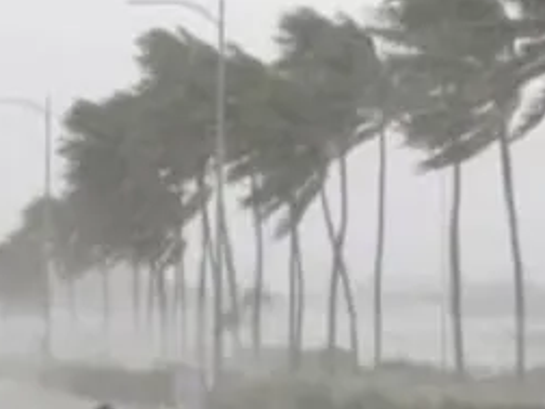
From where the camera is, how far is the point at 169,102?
241ft

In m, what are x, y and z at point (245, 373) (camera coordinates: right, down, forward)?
(-0.63, 3.92, 62.36)

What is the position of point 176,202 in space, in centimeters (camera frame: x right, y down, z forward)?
(-280, -6, 7792)

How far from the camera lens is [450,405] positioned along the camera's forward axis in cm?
4078

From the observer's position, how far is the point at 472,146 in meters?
56.1

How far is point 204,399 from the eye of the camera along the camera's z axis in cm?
5370

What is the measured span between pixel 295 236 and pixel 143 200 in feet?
32.3

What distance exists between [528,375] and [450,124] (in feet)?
28.7

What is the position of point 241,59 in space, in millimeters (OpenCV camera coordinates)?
(-814, -3760, 69455)

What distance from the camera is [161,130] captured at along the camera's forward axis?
7408cm

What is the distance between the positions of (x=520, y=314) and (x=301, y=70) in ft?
41.9

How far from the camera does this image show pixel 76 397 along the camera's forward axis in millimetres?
67090

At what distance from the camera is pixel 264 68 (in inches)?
2666

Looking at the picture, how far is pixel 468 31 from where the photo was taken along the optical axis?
2111 inches

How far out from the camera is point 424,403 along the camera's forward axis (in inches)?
1661

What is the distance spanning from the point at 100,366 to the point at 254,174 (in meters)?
7.78

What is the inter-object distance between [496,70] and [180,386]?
882cm
